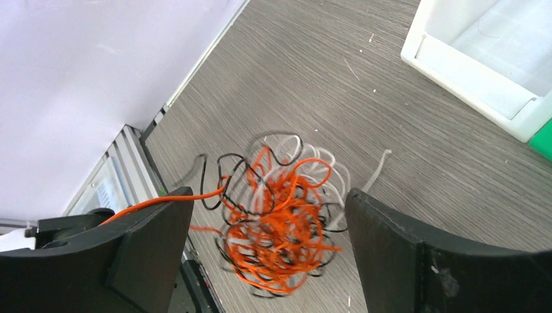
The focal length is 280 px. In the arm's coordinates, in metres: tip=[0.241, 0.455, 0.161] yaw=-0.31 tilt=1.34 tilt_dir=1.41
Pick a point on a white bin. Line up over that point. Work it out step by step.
White bin: pixel (478, 44)
Going straight down, the gripper lands at: (354, 233)
Error right in the picture ≈ 0.135 m
Error up in the picture ≈ 0.149 m
Picture right, in the arm's axes = (cos(yaw), sin(yaw)) = (cos(-0.31), sin(-0.31)) = (0.952, -0.305)
Picture up, in the arm's axes = (-sin(yaw), cos(yaw)) = (0.305, 0.952)
Move = error right · picture right + error up · picture up = 0.135 · (0.952, -0.305) + 0.149 · (0.305, 0.952) = (0.174, 0.101) m
Goal = tip + move = (0.241, 0.455) + (0.174, 0.101) = (0.415, 0.556) m
Length of the move = √(0.174² + 0.101²) = 0.201 m
Lined up before the move (within 0.02 m)? 0.201 ≥ 0.02, so no
